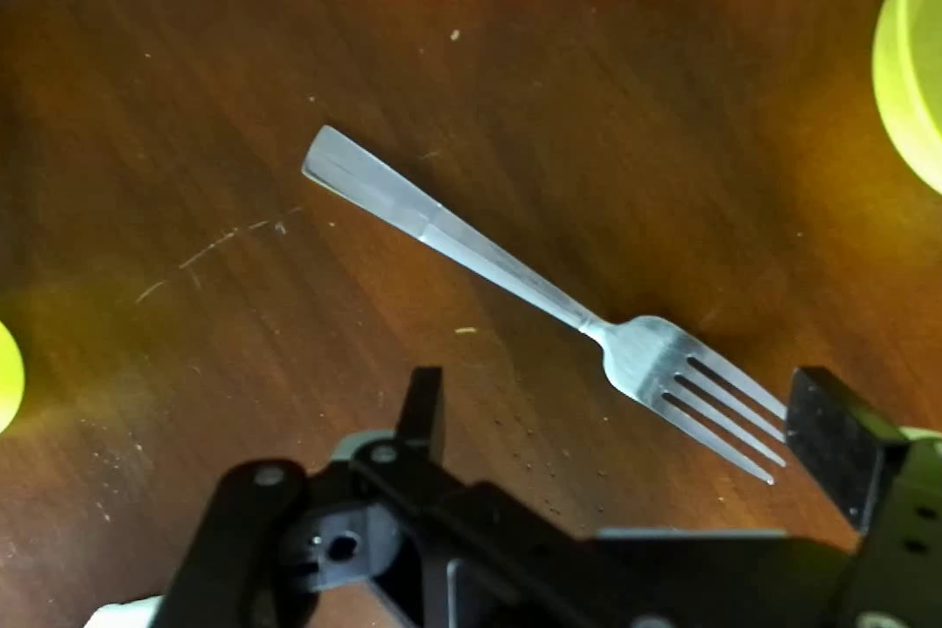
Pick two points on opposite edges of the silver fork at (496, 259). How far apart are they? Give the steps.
Actual span ≈ 16.0 cm
Opposite edges: (313, 141), (709, 397)
Span in the image = √((709 − 313)² + (397 − 141)²) = 472 px
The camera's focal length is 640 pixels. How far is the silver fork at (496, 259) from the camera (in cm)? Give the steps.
Depth = focal length × actual span / span in the image = 640 × 16.0 / 472 = 21.7 cm
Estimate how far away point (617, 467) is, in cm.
21.7
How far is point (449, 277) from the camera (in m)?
0.221
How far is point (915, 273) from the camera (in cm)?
19.6
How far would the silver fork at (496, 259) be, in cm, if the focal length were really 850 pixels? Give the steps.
Depth = focal length × actual span / span in the image = 850 × 16.0 / 472 = 28.8 cm
